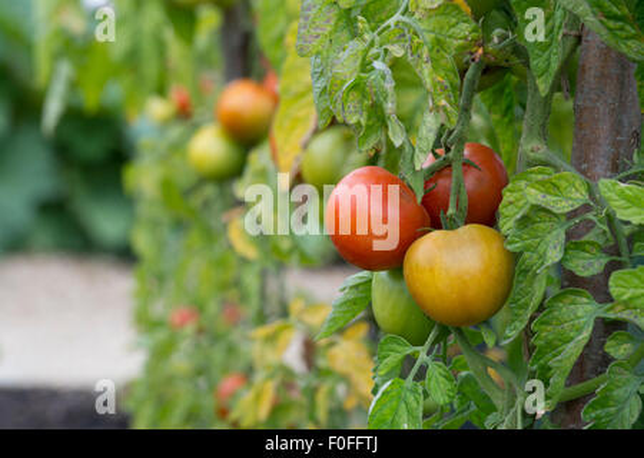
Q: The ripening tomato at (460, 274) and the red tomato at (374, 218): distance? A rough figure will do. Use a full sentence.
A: Between the ripening tomato at (460, 274) and the red tomato at (374, 218), the distance is 0.06 metres.
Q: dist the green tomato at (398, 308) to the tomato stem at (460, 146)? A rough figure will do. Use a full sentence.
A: The actual distance between the green tomato at (398, 308) and the tomato stem at (460, 146) is close to 0.11 metres.
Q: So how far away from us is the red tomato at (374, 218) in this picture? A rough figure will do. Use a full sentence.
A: From where the picture was taken, the red tomato at (374, 218) is about 0.71 metres away.
